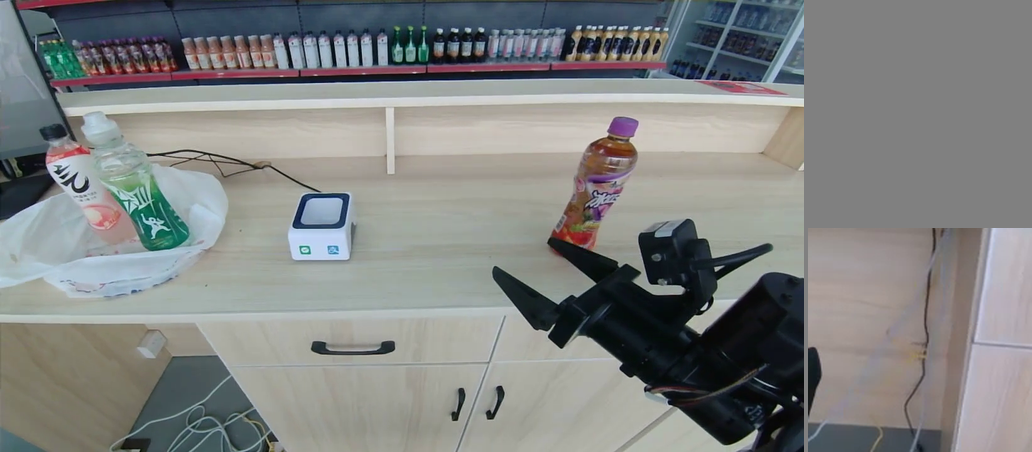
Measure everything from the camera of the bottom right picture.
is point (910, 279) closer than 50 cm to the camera No
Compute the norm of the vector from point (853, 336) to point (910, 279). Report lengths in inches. Approx. 8.9 in
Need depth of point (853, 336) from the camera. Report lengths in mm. Approx. 1109 mm
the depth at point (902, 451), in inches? Approx. 50.2 in
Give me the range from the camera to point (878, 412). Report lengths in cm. Approx. 130.0 cm
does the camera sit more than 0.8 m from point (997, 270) No
